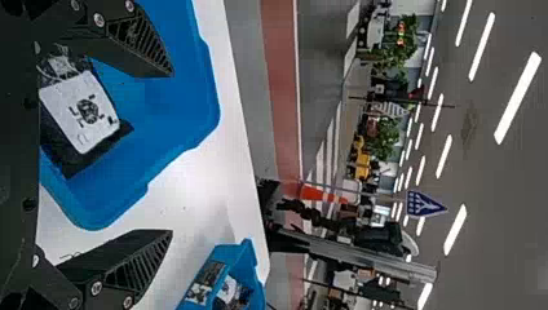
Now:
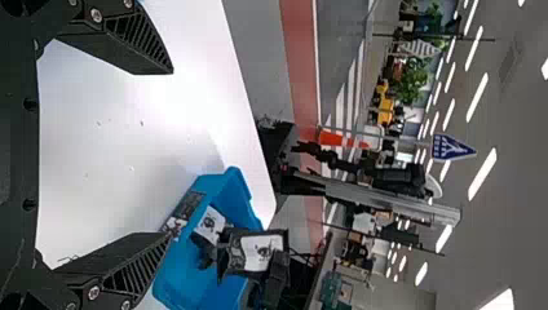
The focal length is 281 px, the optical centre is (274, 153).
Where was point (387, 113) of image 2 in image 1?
[363, 168]
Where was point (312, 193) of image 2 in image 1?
[296, 250]
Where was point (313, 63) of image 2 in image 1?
[296, 124]
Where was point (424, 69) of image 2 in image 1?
[396, 127]
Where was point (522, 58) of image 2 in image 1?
[478, 125]
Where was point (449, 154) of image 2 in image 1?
[422, 210]
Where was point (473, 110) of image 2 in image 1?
[442, 167]
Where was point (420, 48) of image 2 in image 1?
[391, 109]
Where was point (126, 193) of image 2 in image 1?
[167, 264]
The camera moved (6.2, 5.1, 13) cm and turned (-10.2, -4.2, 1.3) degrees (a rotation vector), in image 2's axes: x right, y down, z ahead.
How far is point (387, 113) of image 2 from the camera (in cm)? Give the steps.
Match in image 1: (363, 168)
Lens distortion: small
Corrected for the turn = (363, 168) rotated by (10.2, 4.2, -1.3) degrees = (387, 115)
Shift in y = 115 - 113 = 2 px, too small to triangulate
Depth ≈ 878.5 cm
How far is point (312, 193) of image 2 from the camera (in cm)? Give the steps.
Match in image 1: (296, 250)
Lens distortion: small
Corrected for the turn = (296, 250) rotated by (10.2, 4.2, -1.3) degrees = (317, 197)
Shift in x = 317 - 312 = 5 px, too small to triangulate
Depth ≈ 211.9 cm
